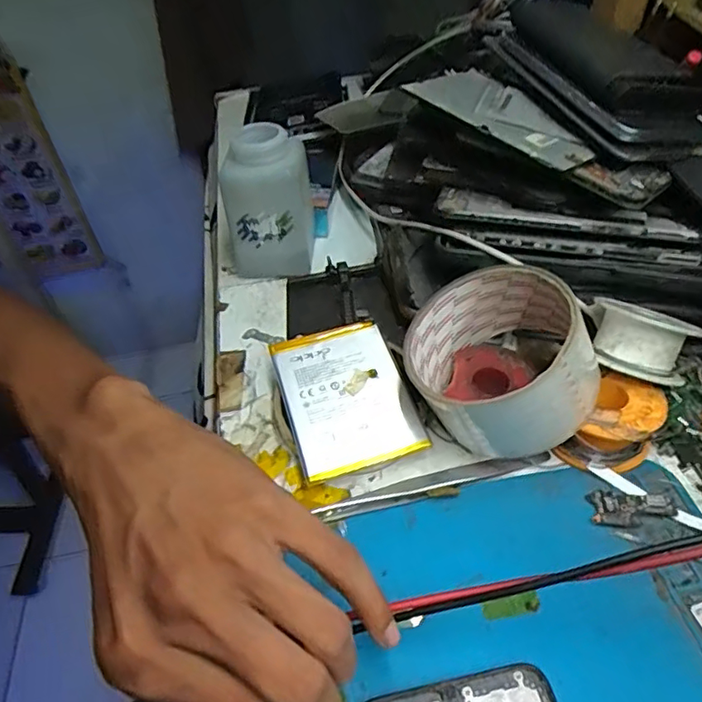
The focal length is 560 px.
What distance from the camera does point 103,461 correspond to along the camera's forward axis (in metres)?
0.21

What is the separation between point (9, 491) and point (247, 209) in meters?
1.25

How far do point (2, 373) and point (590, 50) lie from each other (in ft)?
1.22

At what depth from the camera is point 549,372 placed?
0.23 metres

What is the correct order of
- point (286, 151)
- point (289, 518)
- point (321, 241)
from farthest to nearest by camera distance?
point (321, 241) > point (286, 151) > point (289, 518)

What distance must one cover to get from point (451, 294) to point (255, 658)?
0.629 feet

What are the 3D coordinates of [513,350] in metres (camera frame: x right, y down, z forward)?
(0.090, 0.000, 0.309)

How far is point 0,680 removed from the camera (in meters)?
1.09

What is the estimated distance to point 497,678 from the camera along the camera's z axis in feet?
0.69

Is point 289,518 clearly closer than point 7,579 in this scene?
Yes

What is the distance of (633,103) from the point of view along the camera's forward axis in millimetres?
305

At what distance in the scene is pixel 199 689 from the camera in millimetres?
164

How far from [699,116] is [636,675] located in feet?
0.96

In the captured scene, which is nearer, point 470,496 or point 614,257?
point 470,496

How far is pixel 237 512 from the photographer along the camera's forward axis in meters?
0.19

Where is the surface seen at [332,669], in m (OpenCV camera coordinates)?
(-0.006, 0.100, 0.175)

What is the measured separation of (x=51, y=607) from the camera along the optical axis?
3.794 feet

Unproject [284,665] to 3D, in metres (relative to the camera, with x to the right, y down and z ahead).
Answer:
(-0.020, 0.094, 0.167)

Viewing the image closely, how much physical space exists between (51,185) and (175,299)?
17.32 inches

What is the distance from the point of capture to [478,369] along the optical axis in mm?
294

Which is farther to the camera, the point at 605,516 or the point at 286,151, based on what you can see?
the point at 286,151

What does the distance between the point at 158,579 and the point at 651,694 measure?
0.19m

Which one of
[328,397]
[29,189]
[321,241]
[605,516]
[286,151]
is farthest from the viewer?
[29,189]
